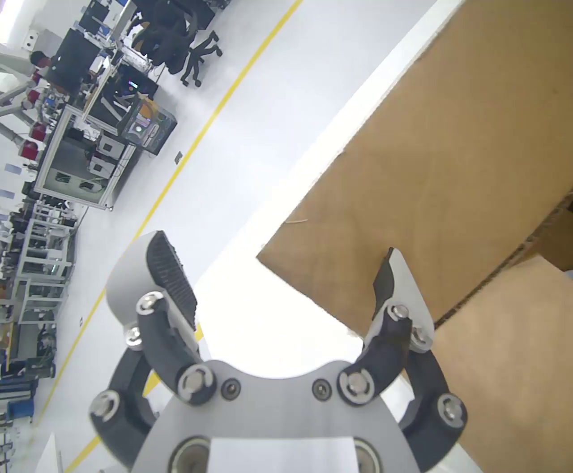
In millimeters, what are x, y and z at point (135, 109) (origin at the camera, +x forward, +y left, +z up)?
(1853, 1287, 1180)

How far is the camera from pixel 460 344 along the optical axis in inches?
5.47

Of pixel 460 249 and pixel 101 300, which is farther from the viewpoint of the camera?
pixel 101 300

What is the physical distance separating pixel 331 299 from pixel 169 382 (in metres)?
0.10

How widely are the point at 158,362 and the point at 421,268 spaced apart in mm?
144

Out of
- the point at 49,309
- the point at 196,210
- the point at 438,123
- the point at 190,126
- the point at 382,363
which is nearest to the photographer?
the point at 382,363

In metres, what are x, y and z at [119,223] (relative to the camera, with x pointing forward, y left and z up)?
(2.383, 1.815, 0.188)

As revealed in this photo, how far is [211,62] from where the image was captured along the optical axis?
2.16 meters

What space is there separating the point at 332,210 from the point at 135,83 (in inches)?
136.56

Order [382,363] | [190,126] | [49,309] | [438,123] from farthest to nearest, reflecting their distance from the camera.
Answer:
1. [49,309]
2. [190,126]
3. [438,123]
4. [382,363]

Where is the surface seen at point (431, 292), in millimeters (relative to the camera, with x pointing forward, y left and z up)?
(136, -101, -35)

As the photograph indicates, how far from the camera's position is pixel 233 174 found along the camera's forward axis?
1.55m

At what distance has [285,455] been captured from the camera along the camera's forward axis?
0.04 metres

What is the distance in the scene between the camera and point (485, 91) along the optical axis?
106mm

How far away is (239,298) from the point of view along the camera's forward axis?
38.0 cm

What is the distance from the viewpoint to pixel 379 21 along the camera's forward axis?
1207mm

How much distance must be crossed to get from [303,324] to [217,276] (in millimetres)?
203

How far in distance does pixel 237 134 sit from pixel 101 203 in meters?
2.10

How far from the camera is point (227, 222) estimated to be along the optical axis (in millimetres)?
1467

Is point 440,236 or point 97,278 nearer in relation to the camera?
point 440,236

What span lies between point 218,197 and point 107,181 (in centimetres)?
194.6

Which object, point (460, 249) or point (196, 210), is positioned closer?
point (460, 249)

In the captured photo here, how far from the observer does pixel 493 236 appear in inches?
5.02
